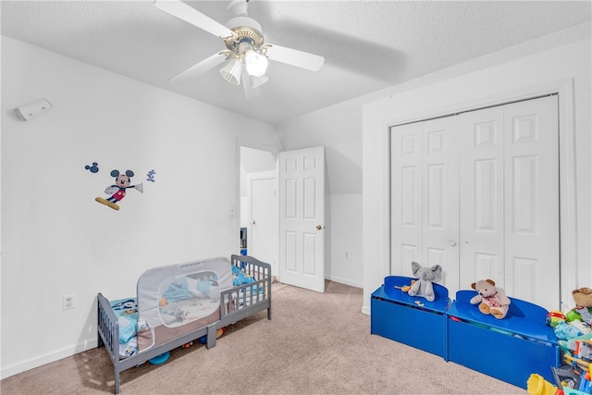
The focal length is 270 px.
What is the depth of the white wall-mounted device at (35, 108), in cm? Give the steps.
Opposite edges: (16, 116), (49, 100)
True size ≈ 26.7 cm
Size in the image = √((49 - 16)² + (116 - 100)²) = 37 px
Depth = focal length × true size / size in the image = 270 × 26.7 / 37 = 194.8 cm
